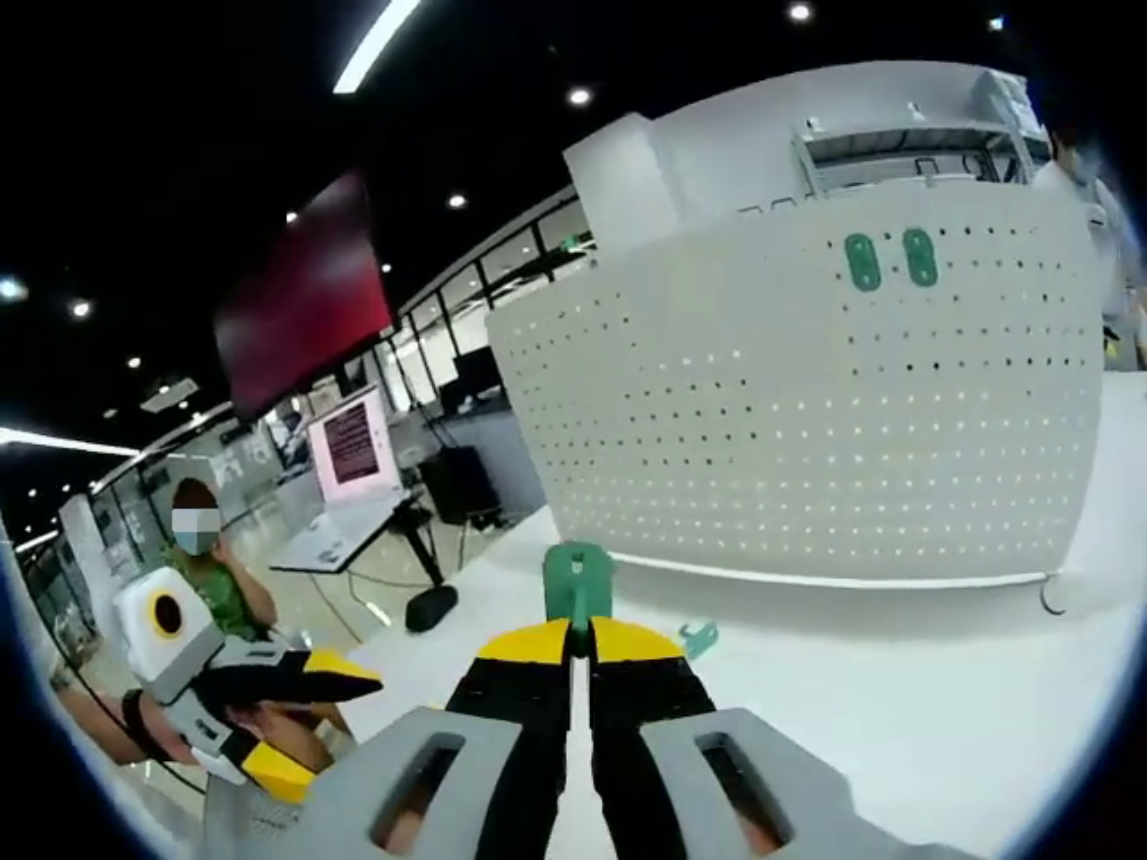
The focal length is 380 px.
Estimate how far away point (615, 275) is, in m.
0.344
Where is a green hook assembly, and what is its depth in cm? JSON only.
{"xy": [577, 584], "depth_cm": 13.0}
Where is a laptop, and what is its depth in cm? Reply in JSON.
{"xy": [350, 448], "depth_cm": 75.7}
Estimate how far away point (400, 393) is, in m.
5.995
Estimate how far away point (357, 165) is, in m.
0.455
